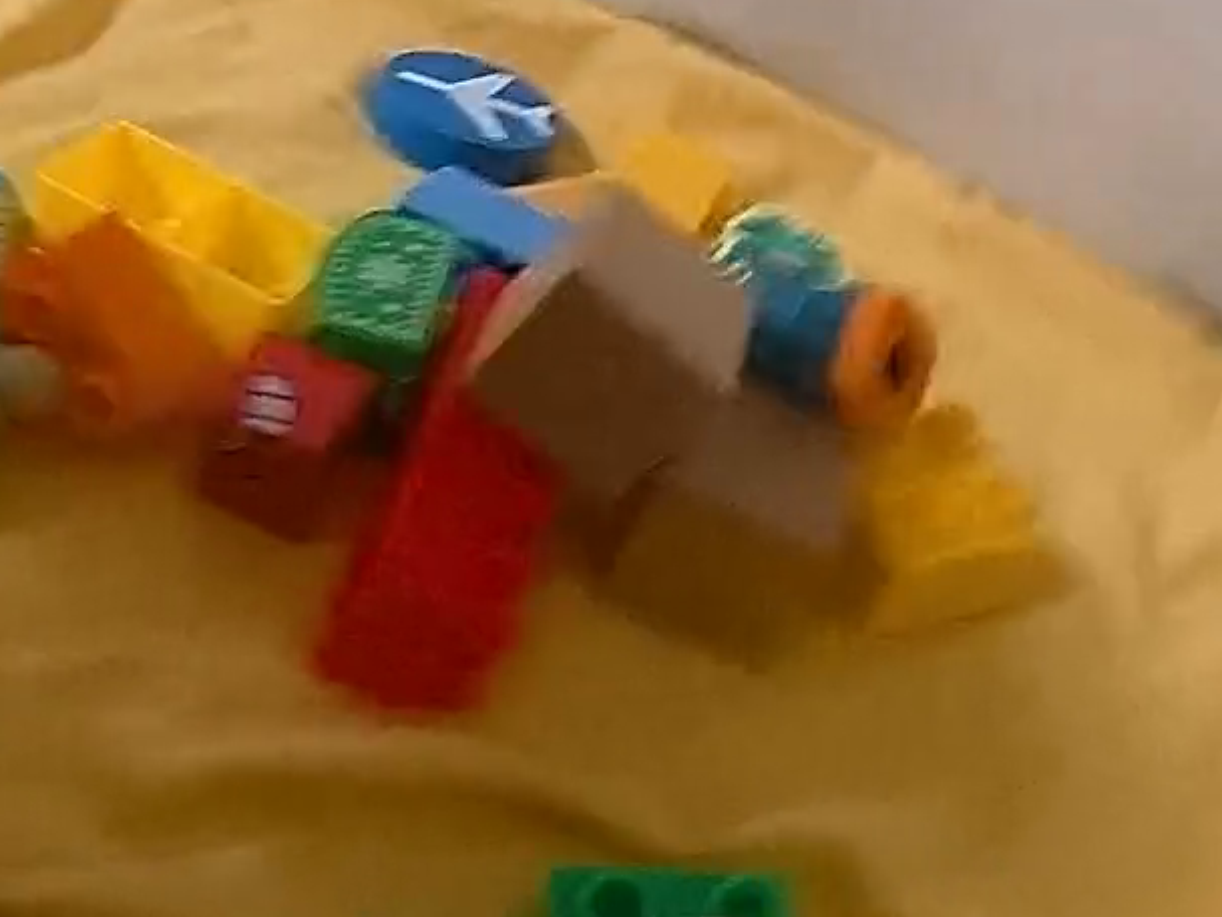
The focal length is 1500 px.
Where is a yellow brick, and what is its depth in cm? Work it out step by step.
Pixel: (957, 541)
Edge pixels: (924, 413), (968, 618)
Size in pixels = sqrt((968 - 924)**2 + (618 - 413)**2) = 210 px
True size ~ 3.5 cm
Depth = focal length * true size / size in pixels = 1500 * 3.5 / 210 = 25.0 cm
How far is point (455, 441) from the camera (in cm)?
21.1
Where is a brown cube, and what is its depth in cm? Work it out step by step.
Pixel: (612, 350)
Edge pixels: (531, 443), (703, 252)
Size in pixels = sqrt((703 - 531)**2 + (443 - 252)**2) = 257 px
True size ~ 3.8 cm
Depth = focal length * true size / size in pixels = 1500 * 3.8 / 257 = 22.2 cm
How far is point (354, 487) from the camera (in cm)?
22.8
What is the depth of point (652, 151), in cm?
28.8
